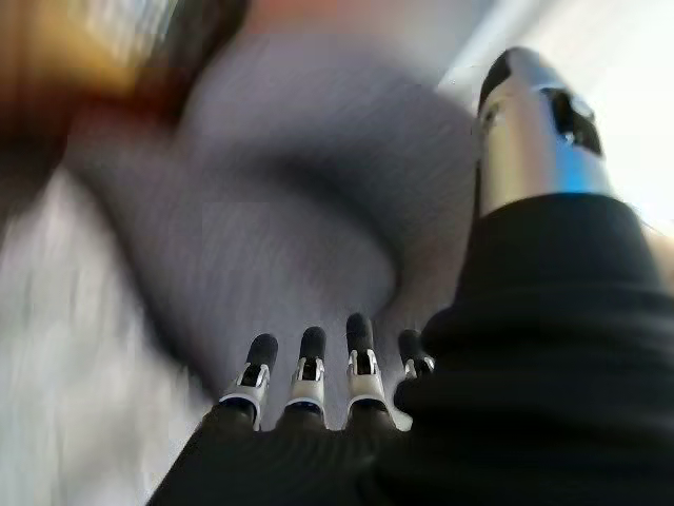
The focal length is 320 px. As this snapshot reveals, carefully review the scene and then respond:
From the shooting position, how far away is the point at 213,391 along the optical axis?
381 mm

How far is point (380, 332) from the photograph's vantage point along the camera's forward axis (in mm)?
534

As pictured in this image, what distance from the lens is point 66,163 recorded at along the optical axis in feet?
1.640

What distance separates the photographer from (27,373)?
0.323 meters

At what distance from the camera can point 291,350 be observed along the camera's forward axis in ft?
1.409

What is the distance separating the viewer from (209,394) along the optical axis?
1.252ft

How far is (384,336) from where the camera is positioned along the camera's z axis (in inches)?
19.95

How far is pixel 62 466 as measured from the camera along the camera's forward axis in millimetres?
305
